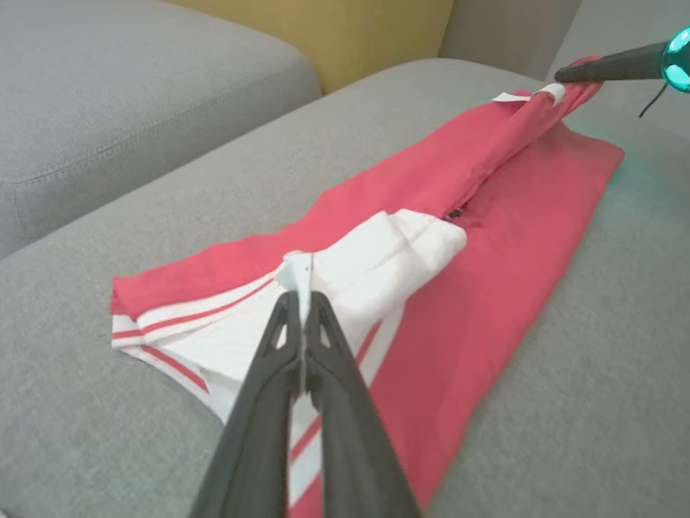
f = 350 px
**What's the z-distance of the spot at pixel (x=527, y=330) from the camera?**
That's 8.3 inches.

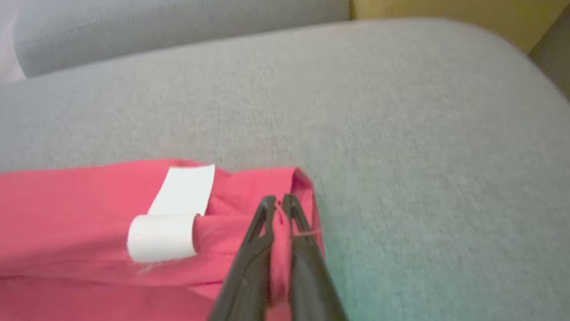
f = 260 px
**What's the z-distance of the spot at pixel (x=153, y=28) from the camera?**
That's 15.2 inches.

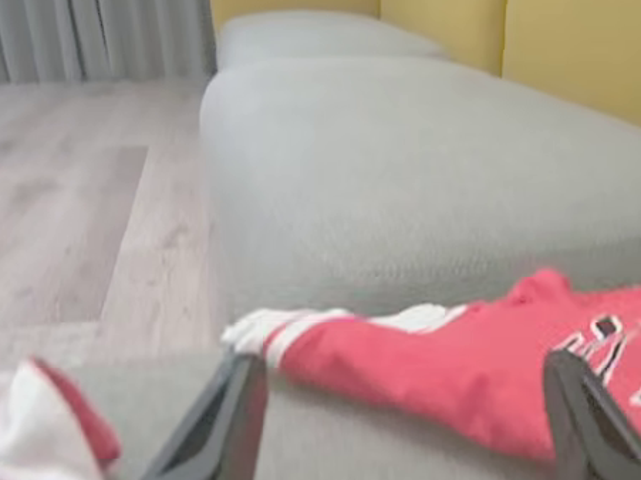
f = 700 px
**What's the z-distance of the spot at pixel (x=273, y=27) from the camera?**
That's 86.5 inches.

